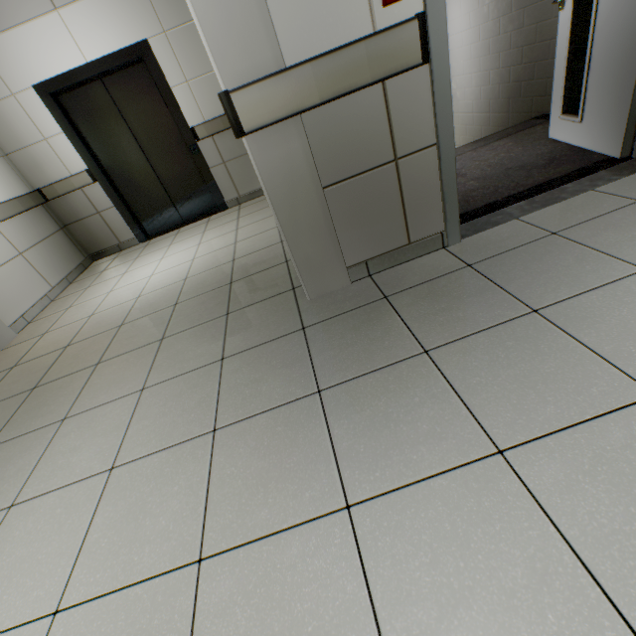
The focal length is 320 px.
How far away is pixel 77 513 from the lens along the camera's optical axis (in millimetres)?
1305

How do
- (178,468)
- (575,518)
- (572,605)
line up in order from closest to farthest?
(572,605), (575,518), (178,468)

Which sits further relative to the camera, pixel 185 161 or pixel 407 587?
pixel 185 161

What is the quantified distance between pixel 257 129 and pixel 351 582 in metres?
1.74

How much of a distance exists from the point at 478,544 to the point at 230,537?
0.74 meters

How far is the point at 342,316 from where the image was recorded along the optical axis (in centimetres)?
180

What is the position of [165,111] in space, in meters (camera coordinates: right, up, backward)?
(-2.06, 2.79, -4.30)

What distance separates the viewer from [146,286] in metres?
3.28

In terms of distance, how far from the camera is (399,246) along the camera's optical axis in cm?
199

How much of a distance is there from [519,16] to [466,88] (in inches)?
49.0

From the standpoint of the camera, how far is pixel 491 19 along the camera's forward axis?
3.87 metres

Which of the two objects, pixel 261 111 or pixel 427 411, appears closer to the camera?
pixel 427 411

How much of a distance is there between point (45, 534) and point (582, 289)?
246 centimetres

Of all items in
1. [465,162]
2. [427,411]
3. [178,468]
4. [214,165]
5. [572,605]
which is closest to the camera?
[572,605]

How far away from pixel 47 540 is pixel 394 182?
7.43 ft

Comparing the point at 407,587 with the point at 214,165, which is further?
the point at 214,165

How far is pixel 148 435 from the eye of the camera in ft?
5.02

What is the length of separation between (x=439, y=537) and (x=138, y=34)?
5.50m

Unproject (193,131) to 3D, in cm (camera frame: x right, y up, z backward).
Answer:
(-170, 255, -434)

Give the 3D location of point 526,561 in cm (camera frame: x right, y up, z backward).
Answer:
(50, -59, -77)

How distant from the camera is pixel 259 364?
169 cm

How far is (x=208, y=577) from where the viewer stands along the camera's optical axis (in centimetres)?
96

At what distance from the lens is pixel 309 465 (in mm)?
1146
